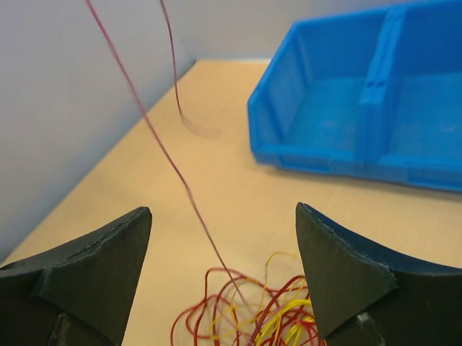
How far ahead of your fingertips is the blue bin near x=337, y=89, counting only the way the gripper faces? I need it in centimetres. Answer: ~34.9 centimeters
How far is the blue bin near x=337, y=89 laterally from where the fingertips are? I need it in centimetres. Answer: Right by 19.0 centimeters
